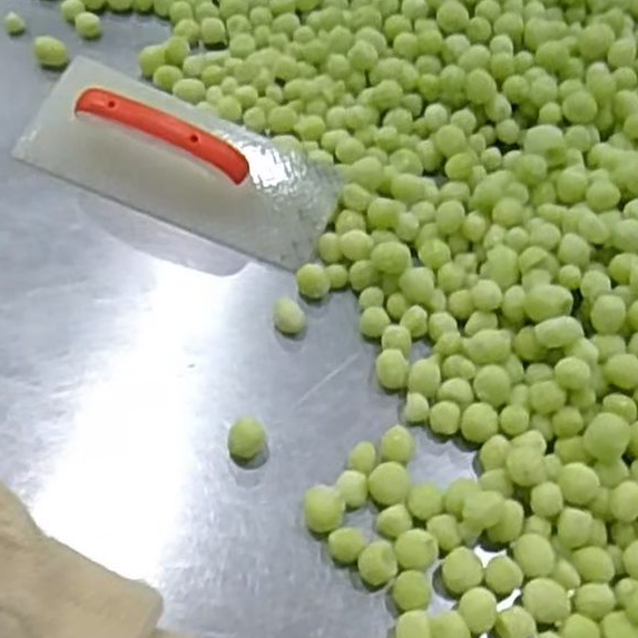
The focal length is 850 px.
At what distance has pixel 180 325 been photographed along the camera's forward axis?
27.32 inches

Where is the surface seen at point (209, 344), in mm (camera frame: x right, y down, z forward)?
(-86, 20, 686)

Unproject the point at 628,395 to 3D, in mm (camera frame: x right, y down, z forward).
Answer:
(237, 59, 641)

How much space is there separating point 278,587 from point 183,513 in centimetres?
8.6

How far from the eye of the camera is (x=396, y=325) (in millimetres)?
681

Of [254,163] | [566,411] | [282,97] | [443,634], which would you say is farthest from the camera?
[282,97]

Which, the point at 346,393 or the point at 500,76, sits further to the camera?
the point at 500,76

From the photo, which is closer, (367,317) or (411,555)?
(411,555)

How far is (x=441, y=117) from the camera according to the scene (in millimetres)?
805

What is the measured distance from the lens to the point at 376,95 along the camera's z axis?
32.12 inches

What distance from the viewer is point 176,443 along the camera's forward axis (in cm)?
64.3

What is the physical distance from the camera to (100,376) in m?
0.67

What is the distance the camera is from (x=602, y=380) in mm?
651

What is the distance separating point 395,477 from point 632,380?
19.8 centimetres

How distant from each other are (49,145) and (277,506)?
1.252ft

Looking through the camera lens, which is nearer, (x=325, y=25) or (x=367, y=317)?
(x=367, y=317)

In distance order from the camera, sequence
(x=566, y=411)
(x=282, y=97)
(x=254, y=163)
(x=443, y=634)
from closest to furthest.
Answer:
(x=443, y=634), (x=566, y=411), (x=254, y=163), (x=282, y=97)

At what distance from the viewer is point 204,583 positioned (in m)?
0.59

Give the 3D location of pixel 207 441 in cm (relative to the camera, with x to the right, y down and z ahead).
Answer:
(-8.2, 9.1, 64.3)

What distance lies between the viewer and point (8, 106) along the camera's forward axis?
816 millimetres

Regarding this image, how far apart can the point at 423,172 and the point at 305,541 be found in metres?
0.36

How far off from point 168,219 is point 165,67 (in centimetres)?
17.8

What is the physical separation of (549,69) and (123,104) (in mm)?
412
